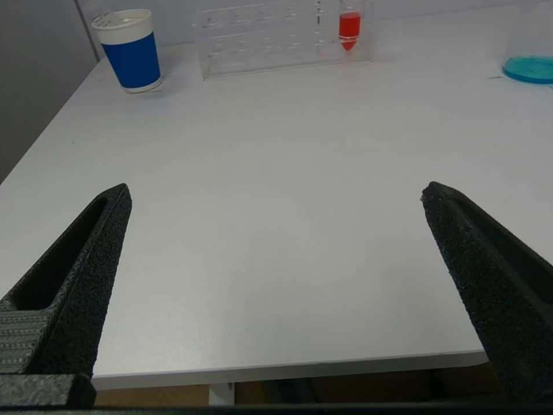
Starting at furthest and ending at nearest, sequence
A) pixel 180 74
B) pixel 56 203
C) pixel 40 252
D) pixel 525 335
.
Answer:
pixel 180 74 → pixel 56 203 → pixel 40 252 → pixel 525 335

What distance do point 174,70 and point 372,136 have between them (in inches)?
13.86

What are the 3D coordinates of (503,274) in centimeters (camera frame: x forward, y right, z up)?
(8.5, 5.0, -1.5)

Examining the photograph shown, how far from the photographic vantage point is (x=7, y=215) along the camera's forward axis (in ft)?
1.10

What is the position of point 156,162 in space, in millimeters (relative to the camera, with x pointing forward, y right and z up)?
(380, -126, 47)

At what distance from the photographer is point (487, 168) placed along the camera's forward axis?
332 millimetres

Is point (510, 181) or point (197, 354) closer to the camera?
point (197, 354)

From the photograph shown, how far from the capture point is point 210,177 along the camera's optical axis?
0.35 meters

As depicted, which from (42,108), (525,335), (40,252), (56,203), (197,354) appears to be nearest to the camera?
(525,335)

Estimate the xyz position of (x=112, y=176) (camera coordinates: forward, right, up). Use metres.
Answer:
(0.367, -0.168, 0.031)

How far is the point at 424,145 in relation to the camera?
1.194 ft

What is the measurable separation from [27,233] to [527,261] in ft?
1.18

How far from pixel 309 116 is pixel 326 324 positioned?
261 millimetres

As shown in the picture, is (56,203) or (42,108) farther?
(42,108)

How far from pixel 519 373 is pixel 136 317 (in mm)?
222

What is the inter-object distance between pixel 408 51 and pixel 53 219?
1.651 ft

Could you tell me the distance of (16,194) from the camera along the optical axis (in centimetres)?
35.8

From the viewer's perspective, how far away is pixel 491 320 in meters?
0.09

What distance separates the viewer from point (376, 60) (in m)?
0.53

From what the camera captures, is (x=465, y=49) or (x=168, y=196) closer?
(x=168, y=196)

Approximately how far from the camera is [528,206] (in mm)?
294

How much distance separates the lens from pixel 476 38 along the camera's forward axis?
0.55m

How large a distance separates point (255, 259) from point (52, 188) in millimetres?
236
